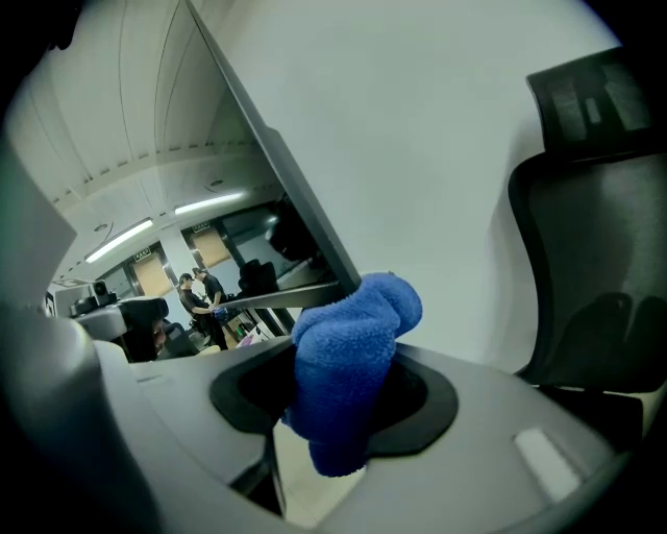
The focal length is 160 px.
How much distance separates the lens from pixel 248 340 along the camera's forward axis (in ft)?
4.641
